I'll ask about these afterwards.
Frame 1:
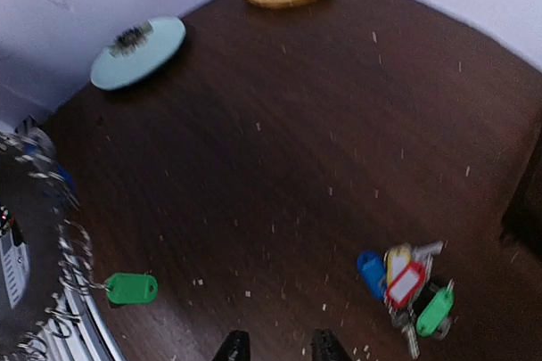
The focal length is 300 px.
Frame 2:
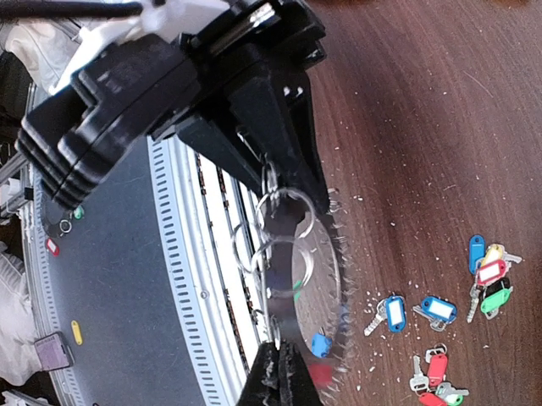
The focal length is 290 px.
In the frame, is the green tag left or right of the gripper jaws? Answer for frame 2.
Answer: right
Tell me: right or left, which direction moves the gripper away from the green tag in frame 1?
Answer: left
